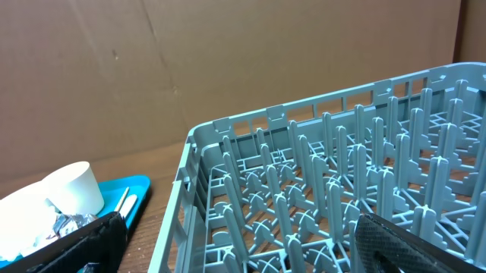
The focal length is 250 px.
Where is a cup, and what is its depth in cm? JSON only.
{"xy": [74, 196], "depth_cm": 40.3}
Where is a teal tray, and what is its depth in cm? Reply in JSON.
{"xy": [112, 186], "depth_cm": 49.7}
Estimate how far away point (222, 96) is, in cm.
60.0
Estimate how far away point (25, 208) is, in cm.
42.4
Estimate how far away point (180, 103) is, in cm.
60.4
